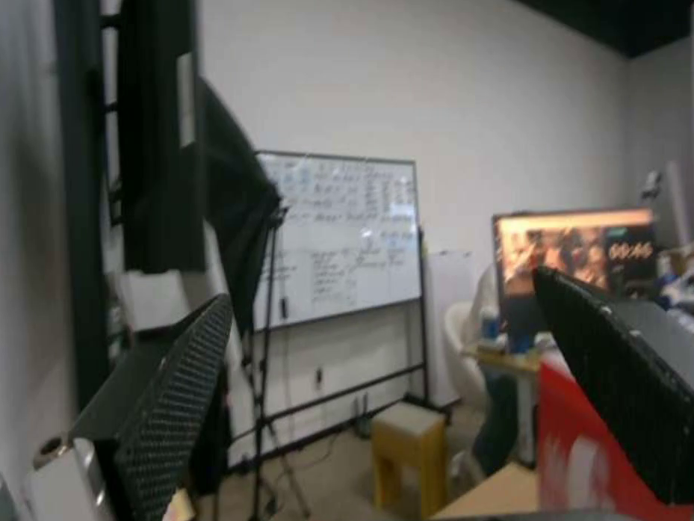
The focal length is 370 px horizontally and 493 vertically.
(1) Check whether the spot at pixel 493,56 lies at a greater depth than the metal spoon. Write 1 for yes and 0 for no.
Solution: Not in view.
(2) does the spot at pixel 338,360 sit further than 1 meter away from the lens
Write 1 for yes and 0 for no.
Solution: 1
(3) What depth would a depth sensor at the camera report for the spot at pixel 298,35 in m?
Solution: About 2.55 meters.
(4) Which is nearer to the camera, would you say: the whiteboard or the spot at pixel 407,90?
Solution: The whiteboard.
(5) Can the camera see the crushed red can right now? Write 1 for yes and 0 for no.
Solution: 0
